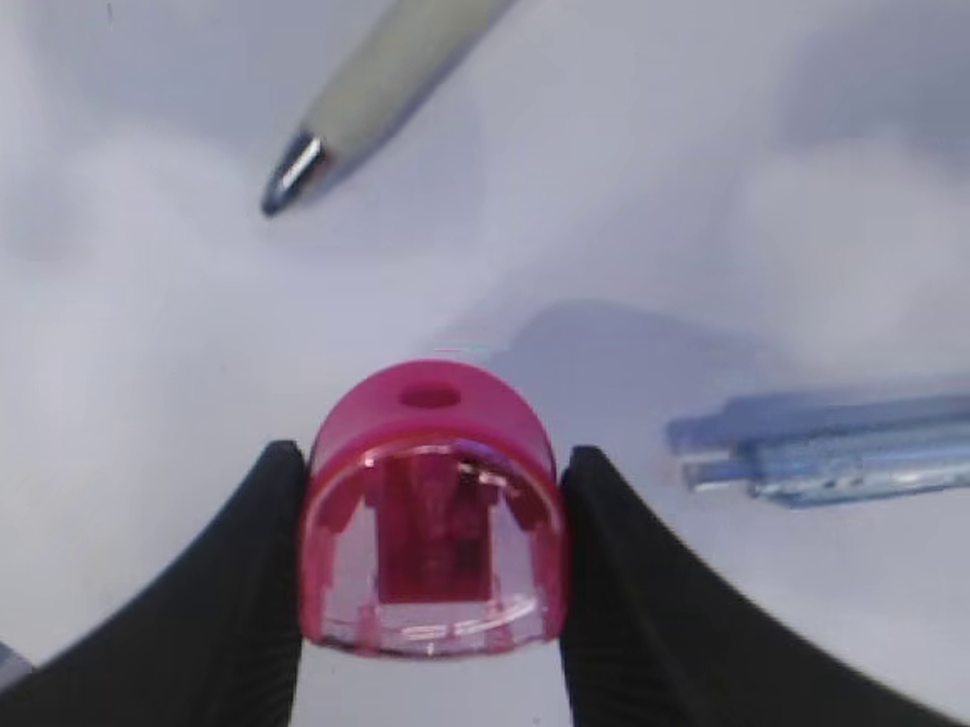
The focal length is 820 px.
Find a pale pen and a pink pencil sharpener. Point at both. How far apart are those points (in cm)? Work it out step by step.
Pale pen: at (401, 47), depth ≈ 12.5 cm
Pink pencil sharpener: at (431, 508), depth ≈ 10.0 cm
Difference in the image plane ≈ 6.3 cm
Depth difference = 12.5 - 10.0 = 2.5 cm
Total distance = √(difference in the image plane² + depth difference²) = √(6.3² + 2.5²) = 6.8 cm
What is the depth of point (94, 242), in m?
0.15
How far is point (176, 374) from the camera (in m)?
0.16
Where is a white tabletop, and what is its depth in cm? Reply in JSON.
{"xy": [99, 344], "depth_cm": 15.7}
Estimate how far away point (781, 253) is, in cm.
14.6
